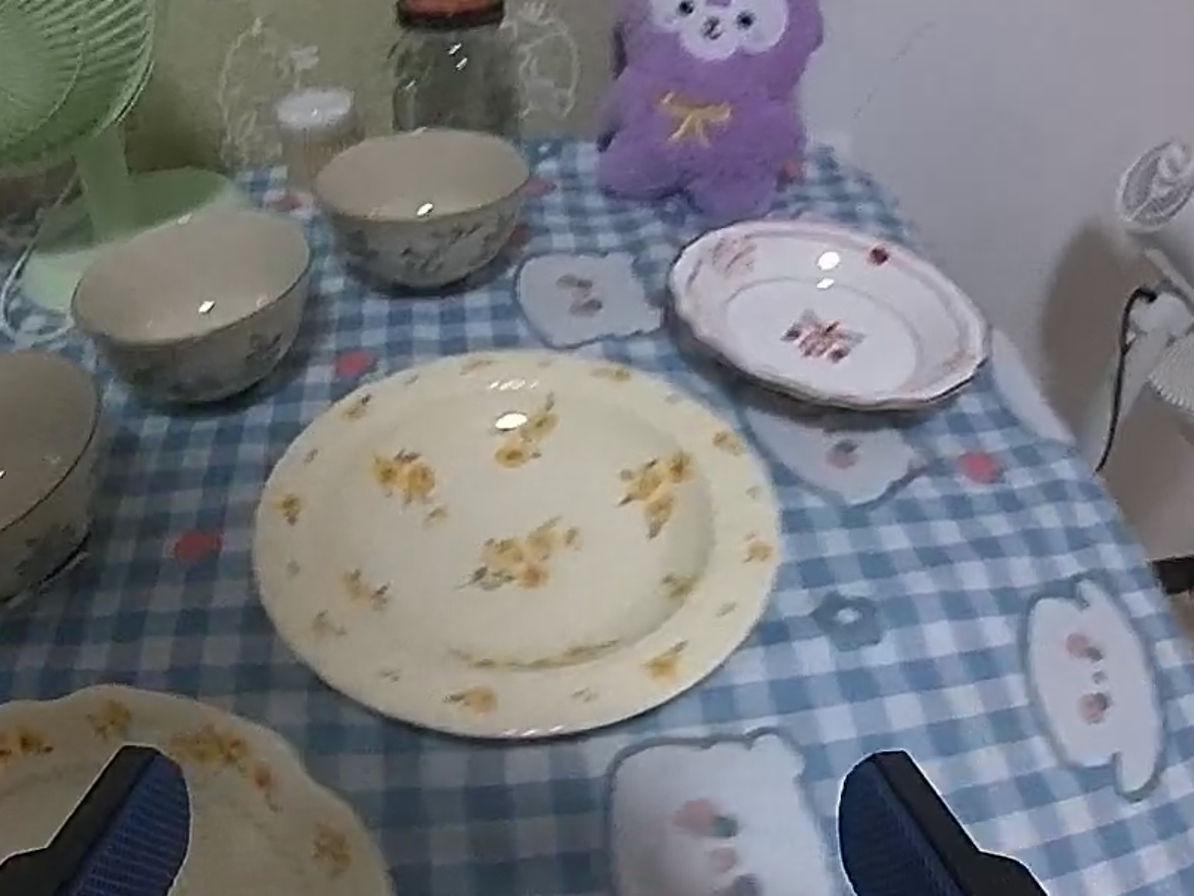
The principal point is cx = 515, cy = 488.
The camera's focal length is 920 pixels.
pos of the purple plush toy relative to cam, x right, y down, z forward, in m
[0.134, -0.307, 0.518]
